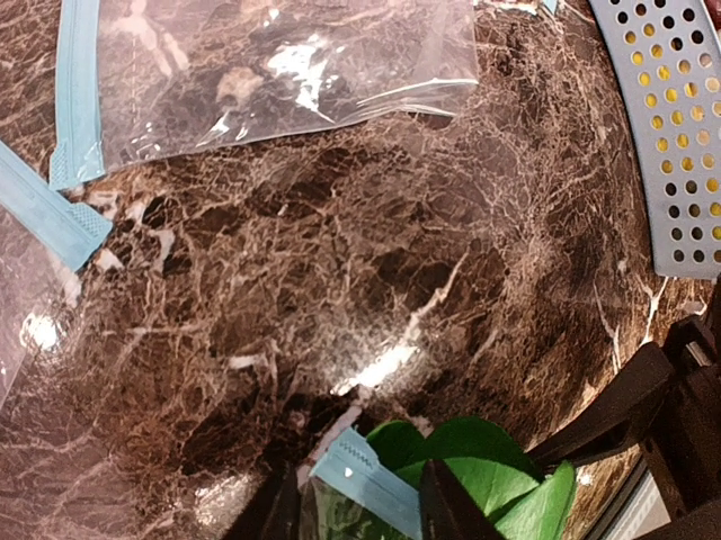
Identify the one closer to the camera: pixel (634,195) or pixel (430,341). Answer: pixel (430,341)
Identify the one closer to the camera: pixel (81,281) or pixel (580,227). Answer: pixel (81,281)
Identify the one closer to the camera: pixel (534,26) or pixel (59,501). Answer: pixel (59,501)
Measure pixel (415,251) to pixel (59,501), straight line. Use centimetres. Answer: 15cm
